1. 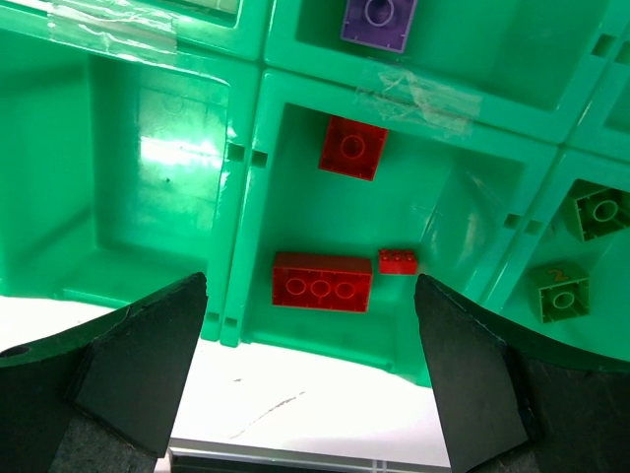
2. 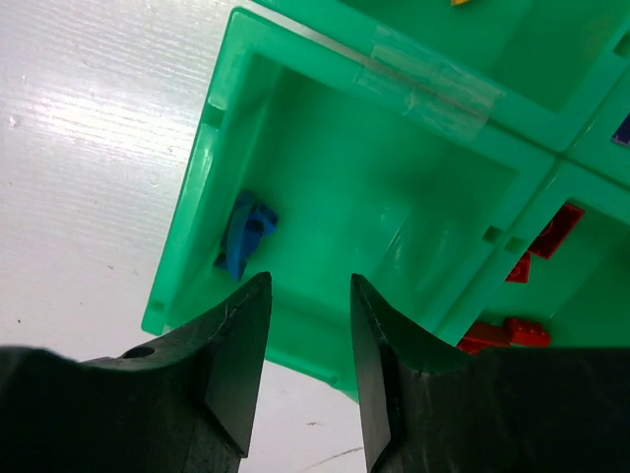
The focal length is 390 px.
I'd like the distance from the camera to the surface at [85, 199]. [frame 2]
Approximately 233 mm.

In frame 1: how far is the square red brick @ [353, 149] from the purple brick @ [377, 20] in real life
I'd say 63 mm.

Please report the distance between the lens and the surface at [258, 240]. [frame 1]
It's roughly 177 mm from the lens.

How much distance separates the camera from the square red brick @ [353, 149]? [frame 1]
Approximately 211 mm.

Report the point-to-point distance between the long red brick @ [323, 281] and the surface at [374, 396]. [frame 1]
My estimate is 145 mm.

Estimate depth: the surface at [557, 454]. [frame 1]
Close to 63 mm.

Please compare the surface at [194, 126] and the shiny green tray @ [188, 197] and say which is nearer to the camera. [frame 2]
Should be the shiny green tray @ [188, 197].

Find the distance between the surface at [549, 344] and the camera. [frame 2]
Maybe 249 mm.

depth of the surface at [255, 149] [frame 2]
That's 213 mm.

